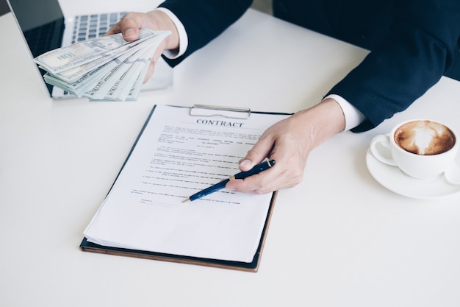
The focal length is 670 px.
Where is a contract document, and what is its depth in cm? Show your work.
Position in the image: (179, 176)
Opposite edges: (84, 249), (286, 114)
Apparent size = √((286 − 84)² + (249 − 114)²) = 243 px
Actual size ≈ 31.4 cm
Distance = focal length × actual size ÷ apparent size = 670 × 31.4 ÷ 243 = 86.6 cm
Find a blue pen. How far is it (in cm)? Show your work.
Position in the image: (232, 178)
Opposite edges: (182, 202), (274, 160)
Apparent size = √((274 − 182)² + (202 − 160)²) = 101 px
Actual size ≈ 12.7 cm
Distance = focal length × actual size ÷ apparent size = 670 × 12.7 ÷ 101 = 84.2 cm
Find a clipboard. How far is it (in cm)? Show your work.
Position in the image: (187, 258)
Opposite edges: (163, 259), (250, 110)
Apparent size = √((250 − 163)² + (259 − 110)²) = 173 px
Actual size ≈ 20.7 cm
Distance = focal length × actual size ÷ apparent size = 670 × 20.7 ÷ 173 = 80.2 cm
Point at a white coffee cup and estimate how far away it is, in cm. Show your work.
Position in the image: (418, 148)
Opposite edges: (370, 146), (458, 150)
Apparent size = √((458 − 370)² + (150 − 146)²) = 88 px
Actual size ≈ 10.9 cm
Distance = focal length × actual size ÷ apparent size = 670 × 10.9 ÷ 88 = 83.0 cm
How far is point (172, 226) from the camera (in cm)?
82.7
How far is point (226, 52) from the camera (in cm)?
114.9
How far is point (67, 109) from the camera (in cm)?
105.5
